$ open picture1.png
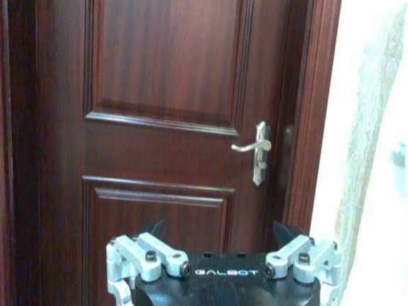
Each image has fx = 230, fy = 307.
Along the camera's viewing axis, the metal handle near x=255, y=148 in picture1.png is 749 mm out.
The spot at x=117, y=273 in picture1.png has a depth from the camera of 168 mm.
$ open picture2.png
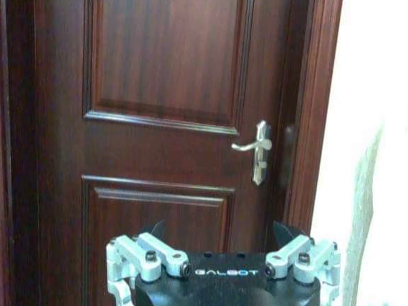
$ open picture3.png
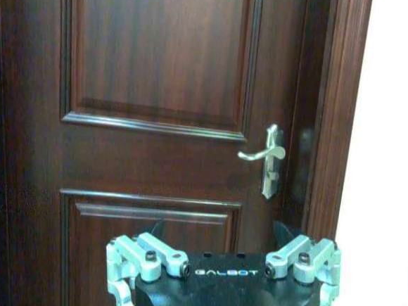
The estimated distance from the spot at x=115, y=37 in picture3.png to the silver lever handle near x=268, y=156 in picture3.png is 465 mm.
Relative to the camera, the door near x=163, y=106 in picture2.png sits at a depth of 720 mm.
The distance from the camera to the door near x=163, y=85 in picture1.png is 716 mm.
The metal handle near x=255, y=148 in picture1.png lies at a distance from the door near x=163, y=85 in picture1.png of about 334 mm.
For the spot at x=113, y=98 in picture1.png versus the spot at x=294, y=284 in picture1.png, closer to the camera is the spot at x=294, y=284 in picture1.png.
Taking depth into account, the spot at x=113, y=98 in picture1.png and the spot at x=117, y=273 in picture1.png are 615 mm apart.
